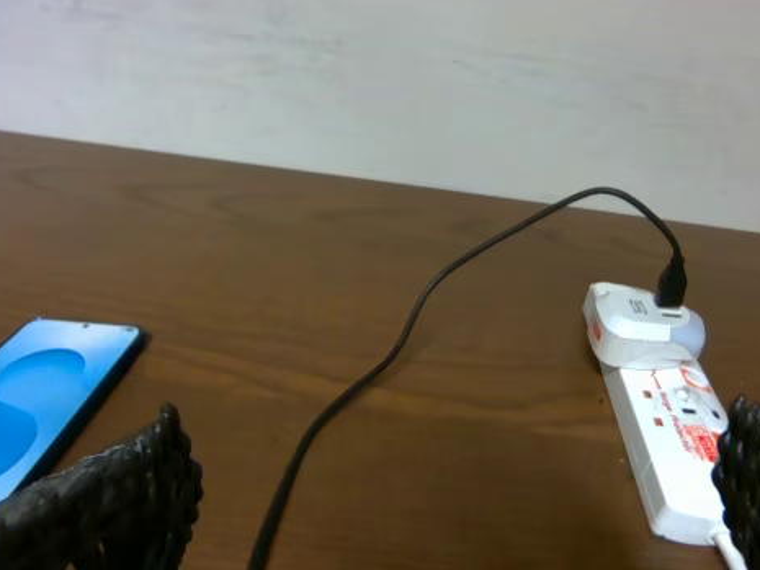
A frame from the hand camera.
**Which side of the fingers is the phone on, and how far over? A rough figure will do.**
23 cm to the left or so.

